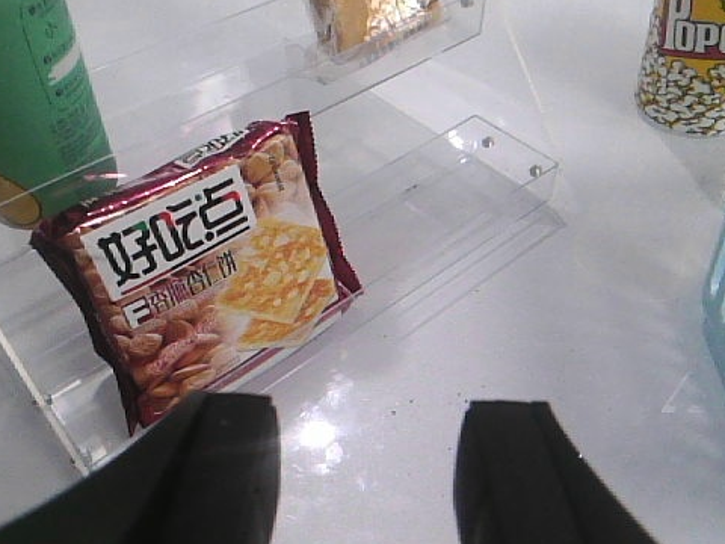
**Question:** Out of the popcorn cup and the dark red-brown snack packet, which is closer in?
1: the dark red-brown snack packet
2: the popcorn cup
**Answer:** 1

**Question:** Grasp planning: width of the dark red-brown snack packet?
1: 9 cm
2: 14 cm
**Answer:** 2

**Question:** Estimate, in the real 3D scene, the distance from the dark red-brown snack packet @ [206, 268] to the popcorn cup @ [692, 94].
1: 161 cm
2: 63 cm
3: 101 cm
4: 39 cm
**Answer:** 4

